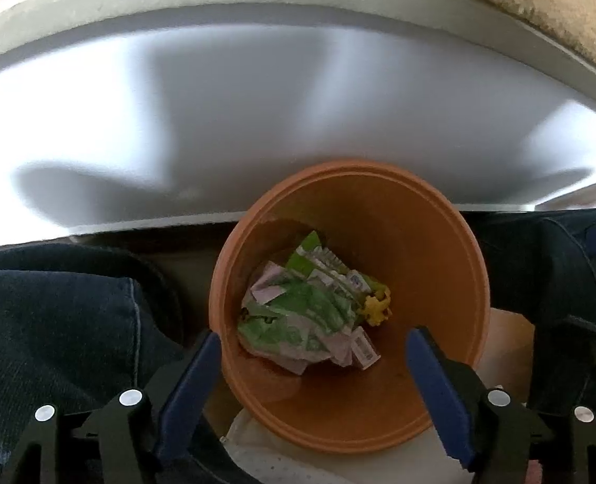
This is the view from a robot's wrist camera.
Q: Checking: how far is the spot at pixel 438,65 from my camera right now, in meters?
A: 0.146 meters
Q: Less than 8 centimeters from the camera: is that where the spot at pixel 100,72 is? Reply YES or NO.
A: NO
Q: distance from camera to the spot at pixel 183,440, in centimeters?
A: 7.3 centimeters
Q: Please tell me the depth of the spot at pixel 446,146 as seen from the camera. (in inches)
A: 10.1 inches
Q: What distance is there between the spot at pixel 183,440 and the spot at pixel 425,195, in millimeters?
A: 261 millimeters
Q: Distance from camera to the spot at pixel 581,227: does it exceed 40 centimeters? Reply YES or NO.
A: NO
